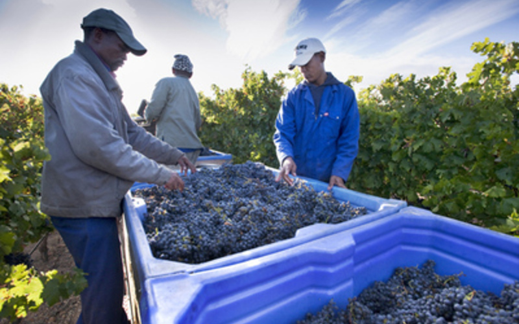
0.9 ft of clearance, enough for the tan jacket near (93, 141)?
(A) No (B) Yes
A

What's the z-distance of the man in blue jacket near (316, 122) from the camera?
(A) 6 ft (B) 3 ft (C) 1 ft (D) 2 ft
A

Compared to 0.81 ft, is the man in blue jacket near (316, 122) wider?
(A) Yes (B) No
A

